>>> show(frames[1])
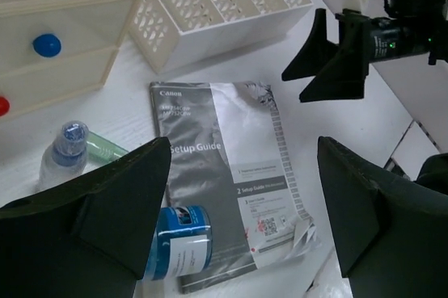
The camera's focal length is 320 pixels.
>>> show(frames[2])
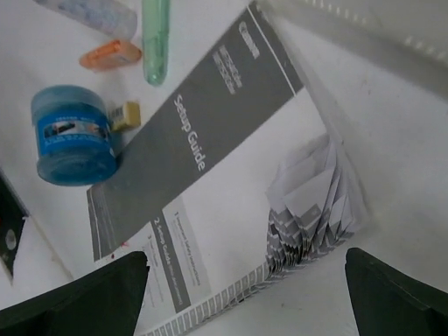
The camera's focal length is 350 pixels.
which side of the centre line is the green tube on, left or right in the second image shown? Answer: Left
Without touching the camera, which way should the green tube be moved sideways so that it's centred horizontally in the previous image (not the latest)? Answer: Right
